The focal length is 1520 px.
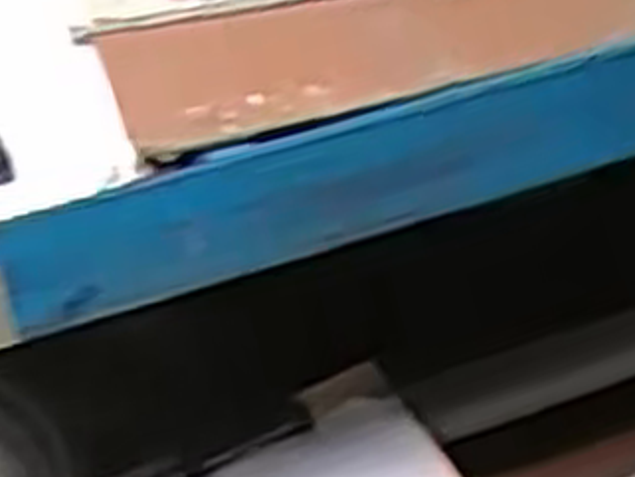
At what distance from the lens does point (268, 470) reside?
1067 mm

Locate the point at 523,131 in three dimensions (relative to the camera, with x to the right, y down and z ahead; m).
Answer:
(0.068, -0.035, 0.504)

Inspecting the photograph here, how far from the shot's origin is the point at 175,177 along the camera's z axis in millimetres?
459

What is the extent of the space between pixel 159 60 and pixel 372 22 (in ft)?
0.24

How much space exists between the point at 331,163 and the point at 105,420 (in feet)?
2.49

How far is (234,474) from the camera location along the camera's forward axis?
42.07 inches

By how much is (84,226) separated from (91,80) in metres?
0.05

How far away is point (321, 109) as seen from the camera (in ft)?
1.58

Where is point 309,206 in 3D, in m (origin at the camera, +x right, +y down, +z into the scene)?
(-0.003, -0.010, 0.483)

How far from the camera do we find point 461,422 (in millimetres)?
1192

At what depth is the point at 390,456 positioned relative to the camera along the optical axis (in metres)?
1.07

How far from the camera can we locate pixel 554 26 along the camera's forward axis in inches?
20.77

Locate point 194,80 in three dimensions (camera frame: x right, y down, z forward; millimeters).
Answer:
(-39, -50, 478)

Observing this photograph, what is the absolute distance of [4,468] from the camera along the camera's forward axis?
934 millimetres

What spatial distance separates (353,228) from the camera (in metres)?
0.50
